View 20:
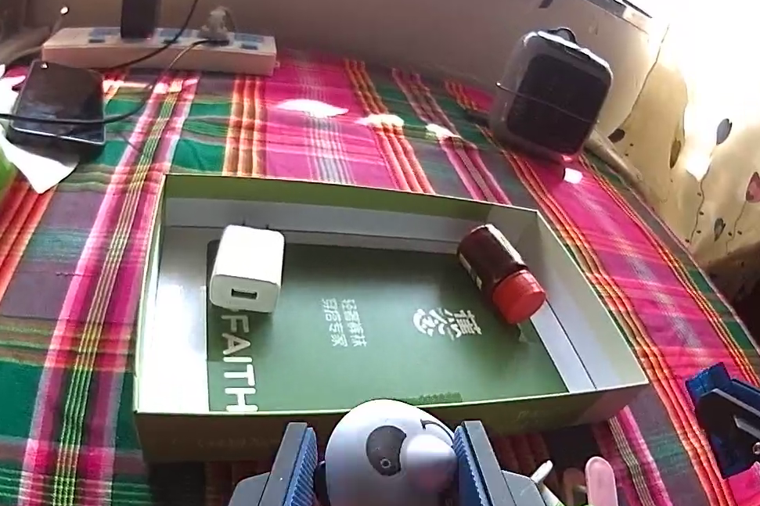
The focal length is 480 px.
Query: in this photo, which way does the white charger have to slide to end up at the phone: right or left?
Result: left
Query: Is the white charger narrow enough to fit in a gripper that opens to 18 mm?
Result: No
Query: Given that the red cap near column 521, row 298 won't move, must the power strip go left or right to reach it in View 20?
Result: right
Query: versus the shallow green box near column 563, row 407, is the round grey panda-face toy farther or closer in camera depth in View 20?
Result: closer
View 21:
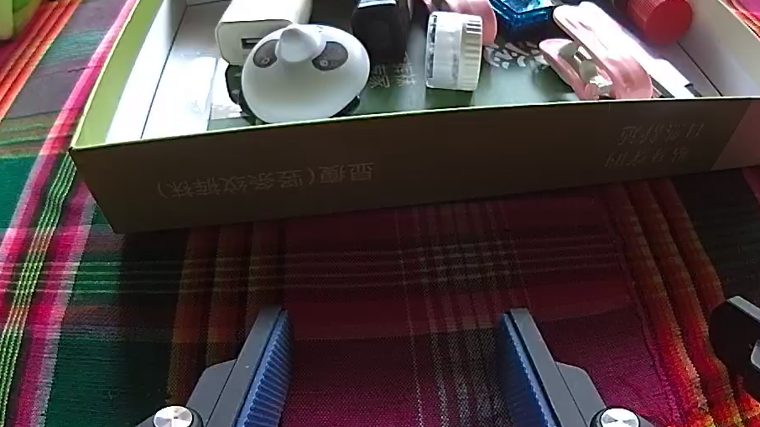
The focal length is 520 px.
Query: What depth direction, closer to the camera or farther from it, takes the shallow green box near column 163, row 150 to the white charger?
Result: farther
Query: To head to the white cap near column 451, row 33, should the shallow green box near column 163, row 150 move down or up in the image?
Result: up
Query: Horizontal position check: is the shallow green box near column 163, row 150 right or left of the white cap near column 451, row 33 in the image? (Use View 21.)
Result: left
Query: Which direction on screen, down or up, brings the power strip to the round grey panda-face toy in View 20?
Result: down
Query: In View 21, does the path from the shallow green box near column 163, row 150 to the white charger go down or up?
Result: up
